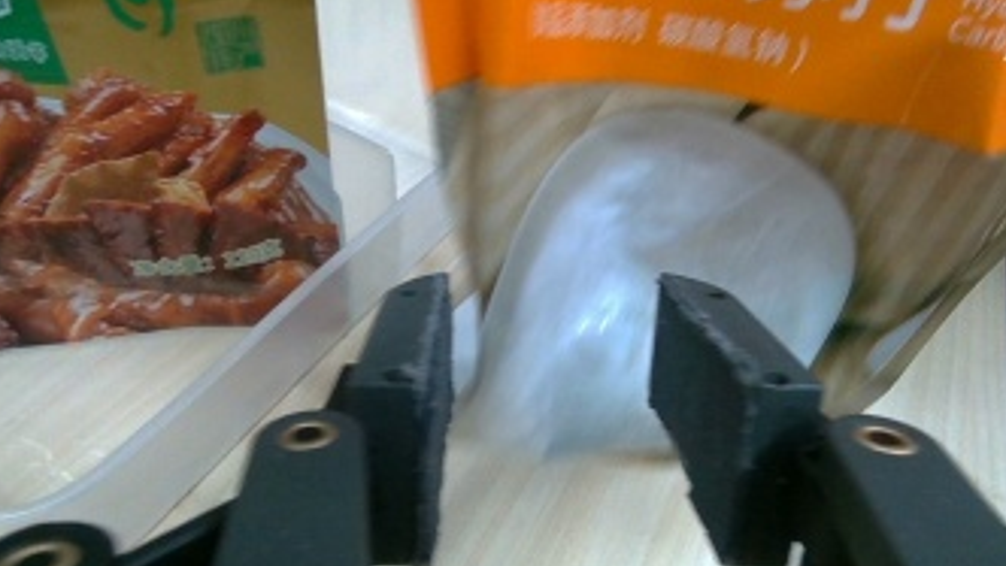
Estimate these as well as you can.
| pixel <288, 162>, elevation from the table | 7.4 cm. |
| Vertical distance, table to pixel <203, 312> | 1.6 cm. |
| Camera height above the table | 19.4 cm. |
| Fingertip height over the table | 10.6 cm. |
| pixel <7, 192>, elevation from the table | 7.0 cm. |
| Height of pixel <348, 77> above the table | 1.5 cm. |
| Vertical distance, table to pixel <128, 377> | 0.0 cm. |
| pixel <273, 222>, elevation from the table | 5.3 cm. |
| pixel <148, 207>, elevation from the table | 6.2 cm. |
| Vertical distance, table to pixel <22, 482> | 0.0 cm. |
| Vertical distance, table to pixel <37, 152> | 8.1 cm. |
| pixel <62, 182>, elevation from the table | 7.2 cm. |
